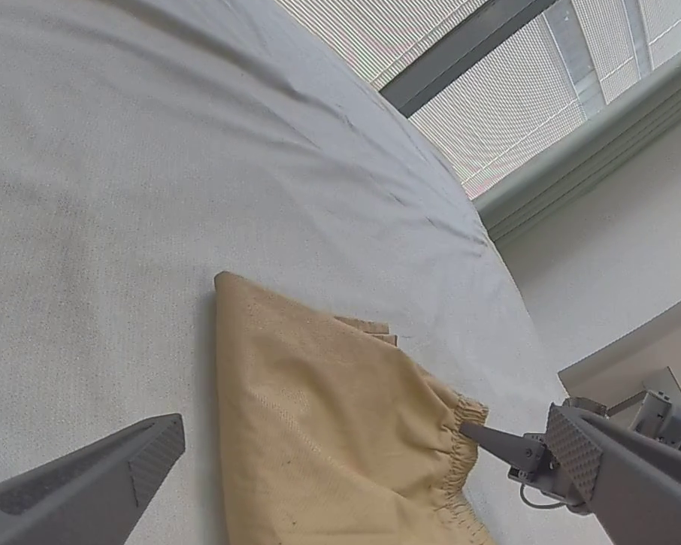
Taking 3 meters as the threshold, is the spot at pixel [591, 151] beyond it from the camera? No.
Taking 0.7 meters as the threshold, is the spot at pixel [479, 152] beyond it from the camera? Yes.
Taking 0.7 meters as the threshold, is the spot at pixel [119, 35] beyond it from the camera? No.
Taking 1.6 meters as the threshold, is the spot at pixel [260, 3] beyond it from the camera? No.
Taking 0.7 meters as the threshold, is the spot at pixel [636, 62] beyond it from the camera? Yes.
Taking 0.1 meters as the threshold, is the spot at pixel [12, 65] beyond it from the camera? Yes.
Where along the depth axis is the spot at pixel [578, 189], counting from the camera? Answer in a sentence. Measured from the camera, the spot at pixel [578, 189] is 1.78 meters away.
